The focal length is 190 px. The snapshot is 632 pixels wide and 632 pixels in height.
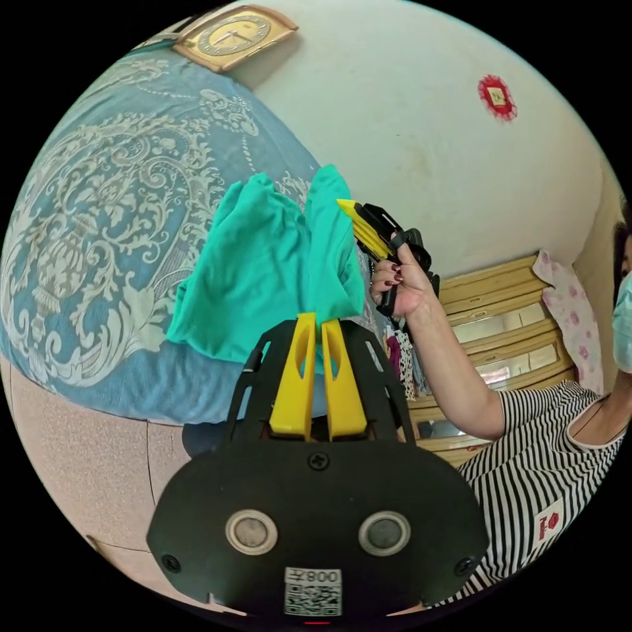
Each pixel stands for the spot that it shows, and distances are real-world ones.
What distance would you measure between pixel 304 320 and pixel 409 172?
1.07 metres

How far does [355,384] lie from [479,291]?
1.85 m

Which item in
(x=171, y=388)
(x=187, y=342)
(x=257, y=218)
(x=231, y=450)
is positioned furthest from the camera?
(x=257, y=218)

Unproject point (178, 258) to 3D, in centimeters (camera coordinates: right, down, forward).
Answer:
(-15.2, -6.8, 16.0)

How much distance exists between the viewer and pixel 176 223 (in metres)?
0.16

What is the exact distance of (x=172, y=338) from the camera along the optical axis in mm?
131

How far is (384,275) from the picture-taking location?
0.848ft

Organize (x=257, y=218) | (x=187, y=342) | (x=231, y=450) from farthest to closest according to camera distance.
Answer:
1. (x=257, y=218)
2. (x=187, y=342)
3. (x=231, y=450)

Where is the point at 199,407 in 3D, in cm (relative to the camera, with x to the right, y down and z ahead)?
(-10.8, 7.9, 13.7)

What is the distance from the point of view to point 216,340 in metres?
0.17

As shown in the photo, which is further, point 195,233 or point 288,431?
point 195,233

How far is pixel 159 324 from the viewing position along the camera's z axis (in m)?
0.13

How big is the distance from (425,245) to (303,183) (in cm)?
106.1

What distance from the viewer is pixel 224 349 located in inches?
6.71

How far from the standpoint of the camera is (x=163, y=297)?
5.49 inches

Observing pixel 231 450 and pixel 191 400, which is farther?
pixel 191 400

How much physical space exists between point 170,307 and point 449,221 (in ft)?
4.74

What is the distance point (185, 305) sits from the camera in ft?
0.46

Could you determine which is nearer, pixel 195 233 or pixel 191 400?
pixel 191 400

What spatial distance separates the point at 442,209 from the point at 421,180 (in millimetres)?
265

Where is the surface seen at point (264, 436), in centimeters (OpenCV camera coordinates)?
(-2.0, 4.4, 6.0)

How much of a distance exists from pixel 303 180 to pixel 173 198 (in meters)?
0.51

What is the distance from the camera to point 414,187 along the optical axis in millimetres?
764
